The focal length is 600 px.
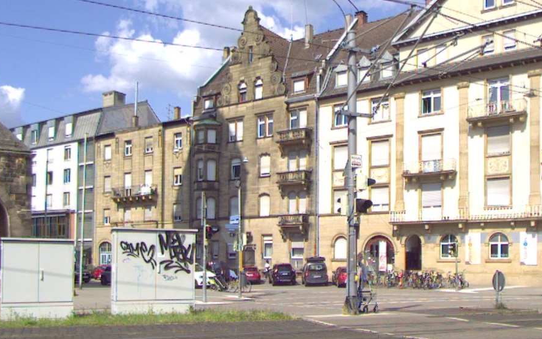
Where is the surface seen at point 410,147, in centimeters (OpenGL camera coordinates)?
(1094, 157, -4763)

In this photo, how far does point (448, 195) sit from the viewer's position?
45361mm

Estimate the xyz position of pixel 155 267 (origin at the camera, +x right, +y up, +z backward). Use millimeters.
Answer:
(-2849, -2316, -14570)

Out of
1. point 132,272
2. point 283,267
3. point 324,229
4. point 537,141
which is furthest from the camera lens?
point 324,229

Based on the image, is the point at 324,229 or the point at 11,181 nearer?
the point at 11,181

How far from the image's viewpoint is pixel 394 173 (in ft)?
158

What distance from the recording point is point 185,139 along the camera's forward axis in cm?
6190

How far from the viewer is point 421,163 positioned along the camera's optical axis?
154ft

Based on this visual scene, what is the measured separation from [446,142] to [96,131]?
136ft

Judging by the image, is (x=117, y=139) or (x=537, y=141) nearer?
(x=537, y=141)

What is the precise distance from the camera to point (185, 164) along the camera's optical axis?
61634 millimetres

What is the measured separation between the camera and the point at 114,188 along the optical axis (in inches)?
2593

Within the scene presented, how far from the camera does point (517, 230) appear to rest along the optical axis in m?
42.0

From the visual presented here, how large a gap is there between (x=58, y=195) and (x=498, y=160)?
52.4 metres

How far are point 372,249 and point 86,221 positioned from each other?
36389 millimetres

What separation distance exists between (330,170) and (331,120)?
407cm

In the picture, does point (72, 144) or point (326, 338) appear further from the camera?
point (72, 144)

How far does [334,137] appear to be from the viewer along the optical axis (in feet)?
170

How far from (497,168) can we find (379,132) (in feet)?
32.4

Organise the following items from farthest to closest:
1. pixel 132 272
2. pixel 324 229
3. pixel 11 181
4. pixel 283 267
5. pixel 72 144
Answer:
pixel 72 144 > pixel 324 229 > pixel 283 267 > pixel 11 181 > pixel 132 272

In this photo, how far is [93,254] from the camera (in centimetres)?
6870

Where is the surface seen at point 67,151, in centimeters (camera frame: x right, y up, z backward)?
(-2466, 196, -7335)

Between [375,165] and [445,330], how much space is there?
38.2 m
